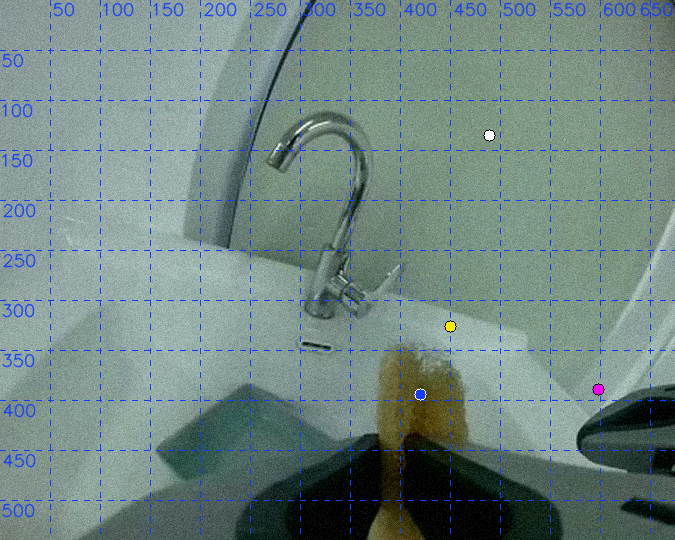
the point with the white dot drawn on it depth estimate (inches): 19.8
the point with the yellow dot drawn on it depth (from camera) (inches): 17.9
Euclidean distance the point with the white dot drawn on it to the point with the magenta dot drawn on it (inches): 53.6
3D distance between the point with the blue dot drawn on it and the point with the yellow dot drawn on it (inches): 16.1
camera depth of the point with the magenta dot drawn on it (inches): 29.5
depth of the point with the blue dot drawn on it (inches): 3.8
